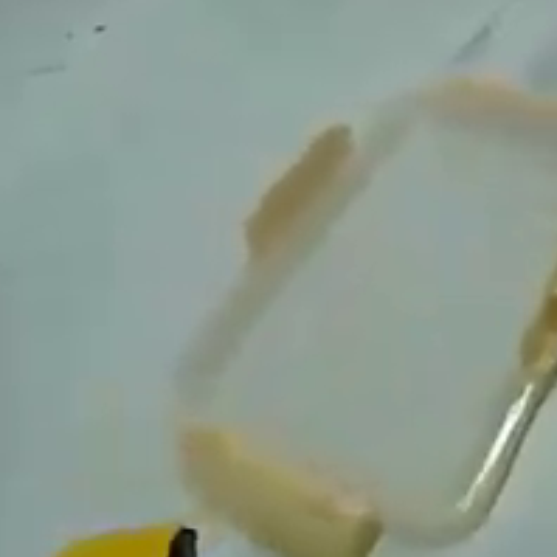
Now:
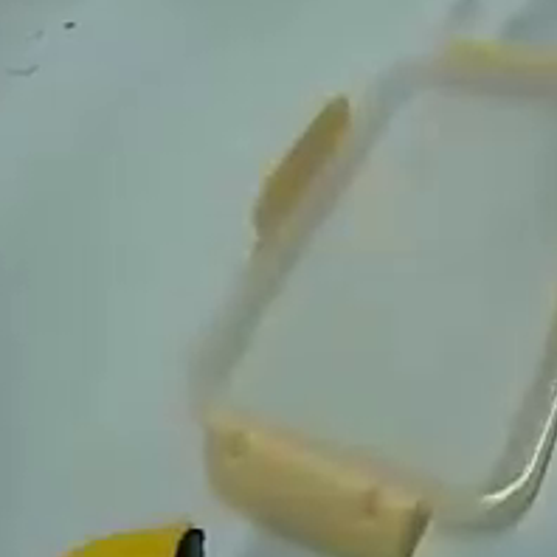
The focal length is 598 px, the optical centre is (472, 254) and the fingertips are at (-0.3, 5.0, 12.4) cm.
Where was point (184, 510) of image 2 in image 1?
[171, 511]
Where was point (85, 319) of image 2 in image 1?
[83, 320]
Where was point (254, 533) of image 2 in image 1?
[223, 534]
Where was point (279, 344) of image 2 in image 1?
[262, 358]
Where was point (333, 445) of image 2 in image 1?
[302, 456]
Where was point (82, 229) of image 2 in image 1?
[89, 231]
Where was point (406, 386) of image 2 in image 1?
[375, 404]
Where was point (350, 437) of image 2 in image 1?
[320, 450]
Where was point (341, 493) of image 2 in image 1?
[301, 500]
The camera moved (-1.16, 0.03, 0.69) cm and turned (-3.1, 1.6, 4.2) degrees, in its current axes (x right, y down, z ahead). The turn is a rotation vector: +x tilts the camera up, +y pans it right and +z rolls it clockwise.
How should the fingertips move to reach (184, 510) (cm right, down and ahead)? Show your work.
Match in image 1: (171, 511)
Lens distortion: too large to triangulate
Estimated depth ~ 15.0 cm
Right of the camera ~ -8.5 cm
Down from the camera ~ 7.6 cm
Offset = (right, down, depth) - fingertips = (-8.5, 7.6, 15.0) - (-0.3, 5.0, 12.4) = (-8.2, 2.6, 2.6) cm
Between the fingers? no
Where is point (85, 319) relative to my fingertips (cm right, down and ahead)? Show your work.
Match in image 1: (83, 320)
Lens distortion: too large to triangulate
Estimated depth ~ 19.6 cm
Right of the camera ~ -15.0 cm
Down from the camera ~ 2.5 cm
Offset = (right, down, depth) - fingertips = (-15.0, 2.5, 19.6) - (-0.3, 5.0, 12.4) = (-14.7, -2.5, 7.2) cm
Between the fingers? no
